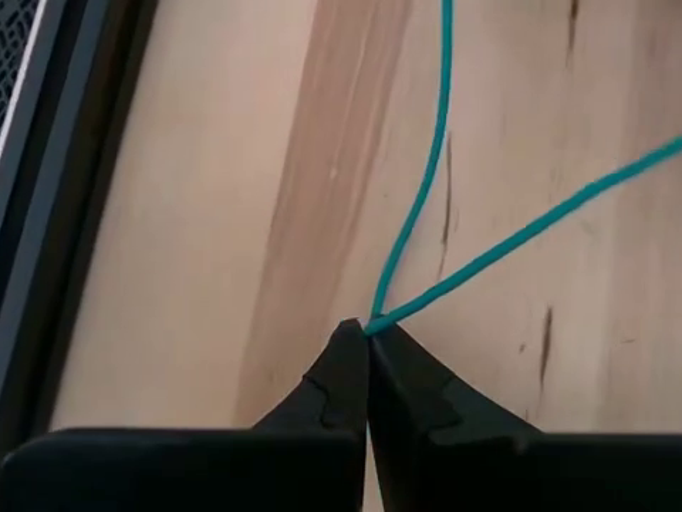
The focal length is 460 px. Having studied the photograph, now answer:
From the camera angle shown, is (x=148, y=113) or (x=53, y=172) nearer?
(x=53, y=172)

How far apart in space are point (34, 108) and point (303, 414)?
112 mm

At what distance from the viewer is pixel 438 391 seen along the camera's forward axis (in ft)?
0.226

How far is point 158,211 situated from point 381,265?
6.5cm

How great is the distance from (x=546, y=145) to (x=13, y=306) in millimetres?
141

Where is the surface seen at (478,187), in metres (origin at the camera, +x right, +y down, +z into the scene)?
(0.036, -0.018, 0.122)

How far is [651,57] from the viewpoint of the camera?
0.123m

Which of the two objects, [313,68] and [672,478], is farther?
[313,68]

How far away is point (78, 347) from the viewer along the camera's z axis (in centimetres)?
12.5

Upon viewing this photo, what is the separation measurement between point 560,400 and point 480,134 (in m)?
0.070

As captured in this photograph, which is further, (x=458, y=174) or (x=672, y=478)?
(x=458, y=174)

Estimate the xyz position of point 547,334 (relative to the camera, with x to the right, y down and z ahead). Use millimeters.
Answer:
(51, 19, 114)

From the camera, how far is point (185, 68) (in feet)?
0.447

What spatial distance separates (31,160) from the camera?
11.5 centimetres

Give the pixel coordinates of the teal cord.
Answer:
(377, 323)

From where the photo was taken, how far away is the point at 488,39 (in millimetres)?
128

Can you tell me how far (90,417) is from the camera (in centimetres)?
12.1

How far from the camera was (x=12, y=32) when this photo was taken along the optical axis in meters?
0.365
